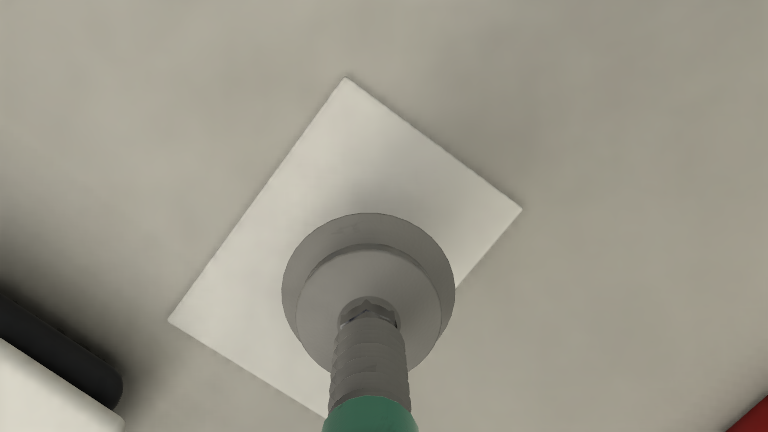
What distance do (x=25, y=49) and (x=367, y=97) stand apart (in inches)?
3.94

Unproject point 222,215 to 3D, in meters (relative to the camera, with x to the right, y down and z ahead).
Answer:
(-0.051, 0.000, 0.231)

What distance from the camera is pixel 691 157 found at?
0.23m

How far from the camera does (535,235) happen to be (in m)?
0.24

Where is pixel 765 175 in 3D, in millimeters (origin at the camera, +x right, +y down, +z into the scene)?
(120, -13, 231)

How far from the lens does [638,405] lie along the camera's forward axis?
25.8 centimetres

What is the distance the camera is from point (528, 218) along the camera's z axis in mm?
234

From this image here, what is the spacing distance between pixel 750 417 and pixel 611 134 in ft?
0.38

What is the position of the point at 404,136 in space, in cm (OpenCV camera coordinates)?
(0.6, -2.4, 22.2)

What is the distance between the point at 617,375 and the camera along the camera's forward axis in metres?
0.25

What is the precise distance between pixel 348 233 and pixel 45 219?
0.11 meters

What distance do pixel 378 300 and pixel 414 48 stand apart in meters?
0.08

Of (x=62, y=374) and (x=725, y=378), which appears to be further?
(x=725, y=378)

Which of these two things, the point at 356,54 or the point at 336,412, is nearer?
the point at 336,412

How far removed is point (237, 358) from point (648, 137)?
5.92 inches

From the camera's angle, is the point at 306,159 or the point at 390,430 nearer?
the point at 390,430

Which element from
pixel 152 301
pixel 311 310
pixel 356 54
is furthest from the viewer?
pixel 152 301

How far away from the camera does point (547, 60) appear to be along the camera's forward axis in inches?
8.56

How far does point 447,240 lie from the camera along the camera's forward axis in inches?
9.18

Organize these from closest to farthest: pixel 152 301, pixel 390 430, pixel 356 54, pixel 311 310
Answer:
pixel 390 430 → pixel 311 310 → pixel 356 54 → pixel 152 301

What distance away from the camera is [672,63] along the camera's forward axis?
8.61 inches

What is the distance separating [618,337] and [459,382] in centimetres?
5.6

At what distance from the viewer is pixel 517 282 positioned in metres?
0.24
